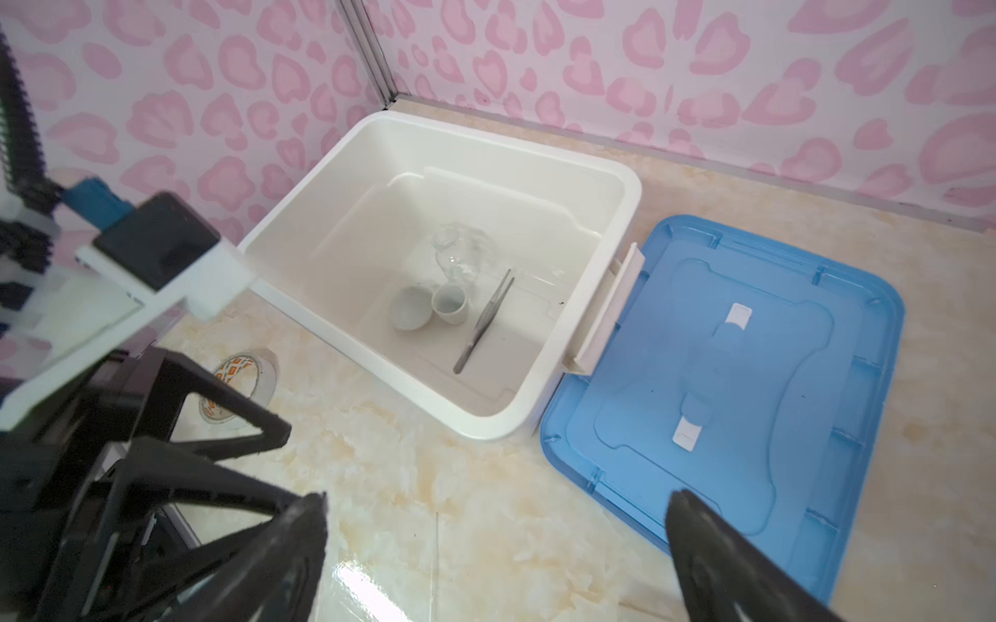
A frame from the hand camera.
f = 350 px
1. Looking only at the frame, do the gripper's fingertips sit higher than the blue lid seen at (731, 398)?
no
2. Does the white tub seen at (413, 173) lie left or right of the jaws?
left
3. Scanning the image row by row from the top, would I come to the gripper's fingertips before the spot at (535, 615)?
yes
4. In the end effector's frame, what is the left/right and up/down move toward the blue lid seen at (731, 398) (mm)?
right 235 mm, down 137 mm
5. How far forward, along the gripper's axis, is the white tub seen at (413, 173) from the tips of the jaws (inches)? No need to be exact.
16 in
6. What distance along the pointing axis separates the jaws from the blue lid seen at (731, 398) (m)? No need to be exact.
0.21 m
